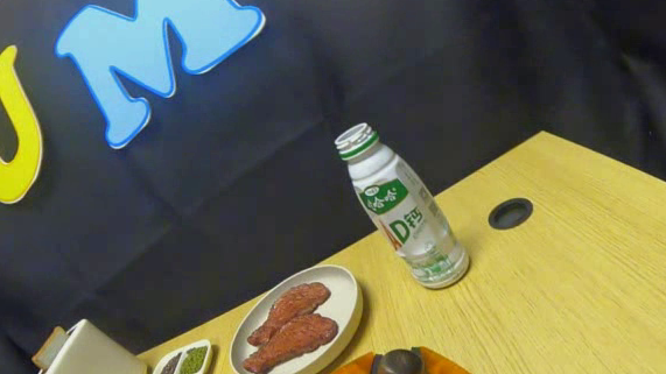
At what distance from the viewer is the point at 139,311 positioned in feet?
2.281

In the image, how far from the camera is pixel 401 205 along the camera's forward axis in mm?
324

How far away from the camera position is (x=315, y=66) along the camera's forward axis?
0.549m

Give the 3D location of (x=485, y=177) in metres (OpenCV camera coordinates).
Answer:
(0.224, -0.017, 0.533)

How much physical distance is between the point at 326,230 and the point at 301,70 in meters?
0.293

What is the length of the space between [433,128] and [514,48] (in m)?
0.205

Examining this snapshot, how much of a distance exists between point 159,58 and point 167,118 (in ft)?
0.381

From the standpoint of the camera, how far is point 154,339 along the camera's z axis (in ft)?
2.342

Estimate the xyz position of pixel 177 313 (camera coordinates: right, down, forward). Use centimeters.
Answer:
(-32.6, 28.6, 69.5)

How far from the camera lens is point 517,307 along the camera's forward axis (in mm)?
282

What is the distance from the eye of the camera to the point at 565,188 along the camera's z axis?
0.386m

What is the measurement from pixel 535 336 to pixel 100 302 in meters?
0.822

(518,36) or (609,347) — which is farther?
(518,36)

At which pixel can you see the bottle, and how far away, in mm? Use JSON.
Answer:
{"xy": [405, 207], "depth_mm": 325}

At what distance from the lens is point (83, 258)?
26.16 inches

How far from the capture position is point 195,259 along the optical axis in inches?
25.90

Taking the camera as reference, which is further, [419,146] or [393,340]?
[419,146]

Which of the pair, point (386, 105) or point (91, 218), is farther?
point (91, 218)
